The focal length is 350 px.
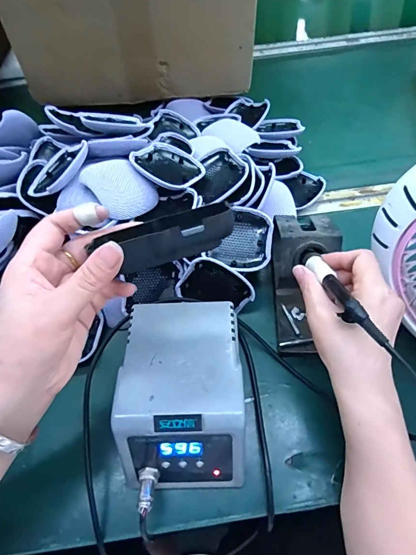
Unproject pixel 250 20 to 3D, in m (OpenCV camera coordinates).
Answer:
(0.069, -0.414, 0.572)

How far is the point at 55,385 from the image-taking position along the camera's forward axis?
0.827 feet

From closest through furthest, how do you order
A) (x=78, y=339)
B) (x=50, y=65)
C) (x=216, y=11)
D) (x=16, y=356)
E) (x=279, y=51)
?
(x=16, y=356), (x=78, y=339), (x=216, y=11), (x=50, y=65), (x=279, y=51)

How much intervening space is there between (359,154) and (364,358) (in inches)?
16.77

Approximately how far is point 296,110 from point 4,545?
75.5 cm

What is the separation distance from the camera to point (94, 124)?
46.1 centimetres

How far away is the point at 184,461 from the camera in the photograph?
31.6 centimetres

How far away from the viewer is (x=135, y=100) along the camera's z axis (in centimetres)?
67.0

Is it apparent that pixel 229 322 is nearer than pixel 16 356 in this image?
No

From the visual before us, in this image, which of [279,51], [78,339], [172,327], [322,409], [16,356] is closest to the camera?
[16,356]

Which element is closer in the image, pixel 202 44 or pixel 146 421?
pixel 146 421

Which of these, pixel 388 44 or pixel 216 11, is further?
pixel 388 44

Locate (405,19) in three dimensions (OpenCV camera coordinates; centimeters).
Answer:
(61.8, -80.5, 110.7)

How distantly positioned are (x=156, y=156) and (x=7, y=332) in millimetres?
301

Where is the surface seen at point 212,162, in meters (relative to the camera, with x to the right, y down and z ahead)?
(0.006, -0.148, 0.455)

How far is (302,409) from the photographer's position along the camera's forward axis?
379 millimetres

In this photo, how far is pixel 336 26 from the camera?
1.076 m

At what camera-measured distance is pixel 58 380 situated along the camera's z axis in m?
0.253

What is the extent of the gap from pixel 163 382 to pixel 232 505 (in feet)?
0.500

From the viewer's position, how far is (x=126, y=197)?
0.406 m

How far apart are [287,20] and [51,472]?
4.034 ft

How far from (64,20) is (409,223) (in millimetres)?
622

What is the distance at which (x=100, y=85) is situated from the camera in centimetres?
65.9
